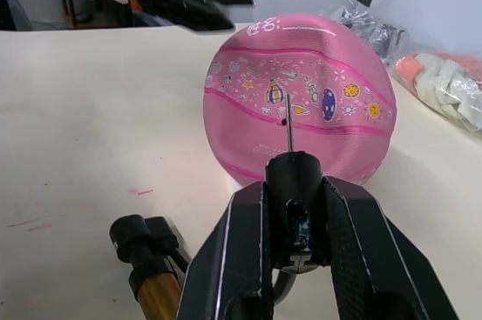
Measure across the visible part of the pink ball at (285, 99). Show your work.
Actual size ~ 15.9 cm
Endpoints: (204, 100), (394, 98)
Size in pixels = sqrt((394 - 204)**2 + (100 - 98)**2) = 190 px
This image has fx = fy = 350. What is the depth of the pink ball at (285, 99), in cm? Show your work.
Depth = focal length * actual size / size in pixels = 350 * 15.9 / 190 = 29.3 cm
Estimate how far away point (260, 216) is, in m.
0.076
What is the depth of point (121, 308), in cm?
22.6
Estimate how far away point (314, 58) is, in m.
0.275
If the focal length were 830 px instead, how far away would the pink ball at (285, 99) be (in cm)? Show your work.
Depth = focal length * actual size / size in pixels = 830 * 15.9 / 190 = 69.5 cm
